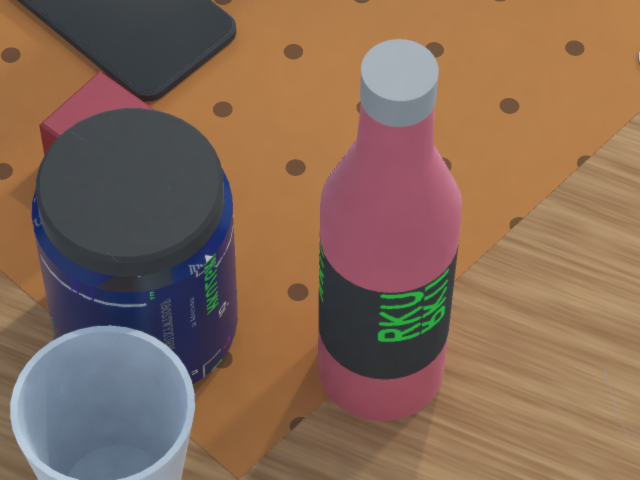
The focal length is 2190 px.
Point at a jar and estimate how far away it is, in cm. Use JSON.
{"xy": [139, 233], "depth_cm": 93.8}
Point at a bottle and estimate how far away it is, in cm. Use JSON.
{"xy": [388, 245], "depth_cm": 90.3}
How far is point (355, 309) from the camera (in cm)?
94.7
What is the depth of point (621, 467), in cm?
101.4
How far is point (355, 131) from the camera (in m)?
1.115
